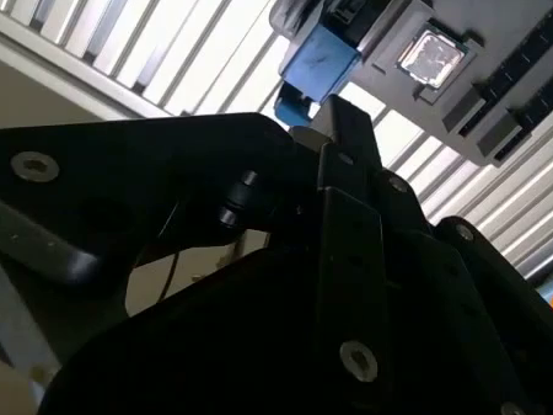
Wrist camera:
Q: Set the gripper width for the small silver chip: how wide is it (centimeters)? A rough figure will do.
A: About 3 centimeters.
